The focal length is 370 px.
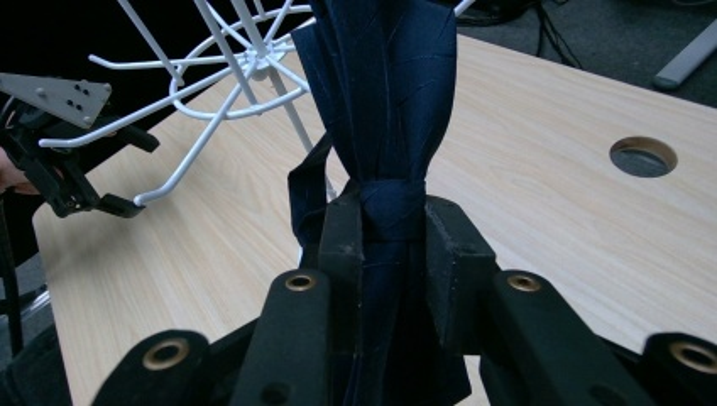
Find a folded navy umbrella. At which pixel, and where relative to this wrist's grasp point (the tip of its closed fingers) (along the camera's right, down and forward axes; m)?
(384, 109), offset (-0.002, -0.029, -0.023)

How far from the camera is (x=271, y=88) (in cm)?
53.6

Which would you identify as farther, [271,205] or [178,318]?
[271,205]

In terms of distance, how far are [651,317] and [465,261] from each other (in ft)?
0.862

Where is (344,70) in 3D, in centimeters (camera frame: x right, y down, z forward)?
(-0.3, -3.1, 8.6)

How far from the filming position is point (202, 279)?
37.2 centimetres

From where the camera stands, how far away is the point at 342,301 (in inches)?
3.00

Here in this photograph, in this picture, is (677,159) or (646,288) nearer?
(646,288)

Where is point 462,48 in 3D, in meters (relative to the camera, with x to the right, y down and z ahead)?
(0.135, -0.199, 0.472)

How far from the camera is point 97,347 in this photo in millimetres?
358

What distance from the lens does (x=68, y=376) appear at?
346mm

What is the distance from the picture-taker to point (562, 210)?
313 mm

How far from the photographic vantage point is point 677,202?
11.49 inches

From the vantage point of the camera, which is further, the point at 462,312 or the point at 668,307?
the point at 668,307

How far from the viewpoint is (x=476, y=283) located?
76 millimetres

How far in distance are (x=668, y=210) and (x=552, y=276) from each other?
10.9 centimetres

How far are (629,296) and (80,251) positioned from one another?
22.29 inches

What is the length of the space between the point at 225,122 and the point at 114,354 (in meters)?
0.316
